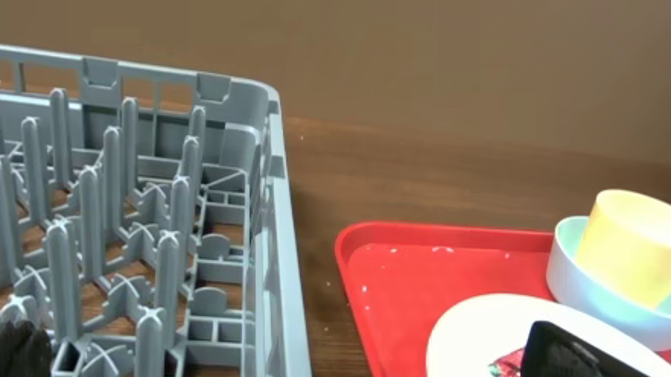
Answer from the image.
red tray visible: Yes
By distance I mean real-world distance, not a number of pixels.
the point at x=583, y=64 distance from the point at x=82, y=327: 63.6 centimetres
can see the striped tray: No
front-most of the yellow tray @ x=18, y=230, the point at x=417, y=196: Yellow tray not visible
